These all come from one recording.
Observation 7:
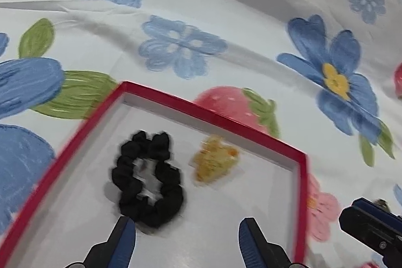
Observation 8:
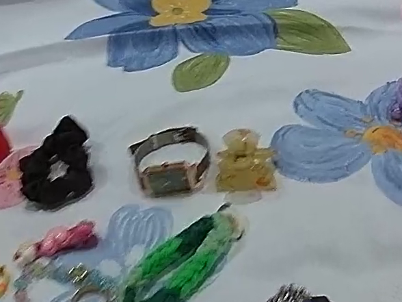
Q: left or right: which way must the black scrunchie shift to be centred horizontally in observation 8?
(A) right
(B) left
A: (A)
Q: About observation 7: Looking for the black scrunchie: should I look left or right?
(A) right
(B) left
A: (B)
